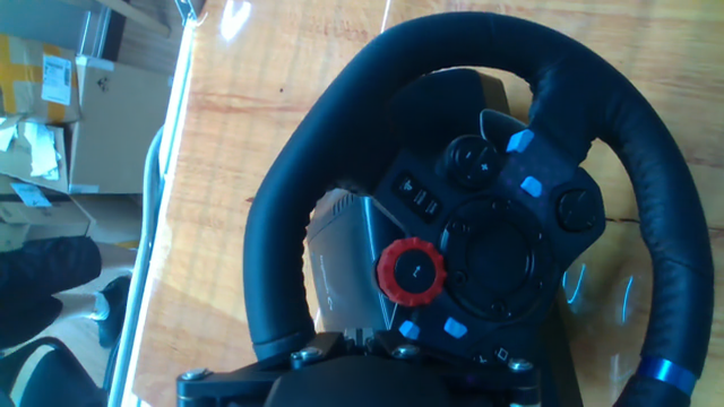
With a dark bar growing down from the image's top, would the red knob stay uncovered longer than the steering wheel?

yes

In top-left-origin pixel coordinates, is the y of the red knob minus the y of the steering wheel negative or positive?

positive

